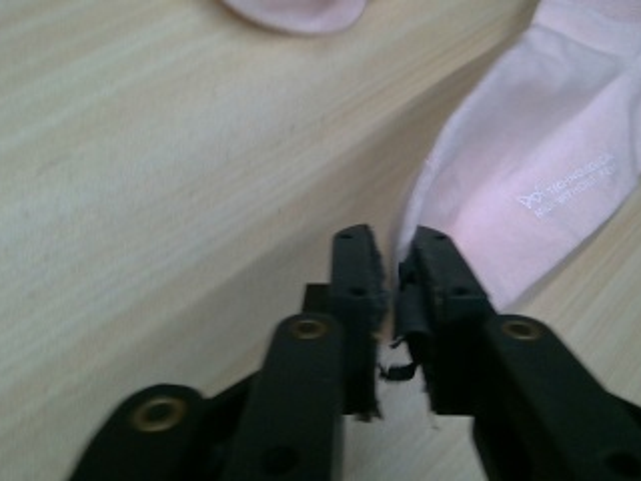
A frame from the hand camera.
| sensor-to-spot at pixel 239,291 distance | 124mm |
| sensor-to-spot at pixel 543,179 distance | 139mm |
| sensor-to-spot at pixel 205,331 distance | 119mm |
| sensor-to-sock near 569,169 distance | 145mm |
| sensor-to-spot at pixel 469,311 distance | 73mm |
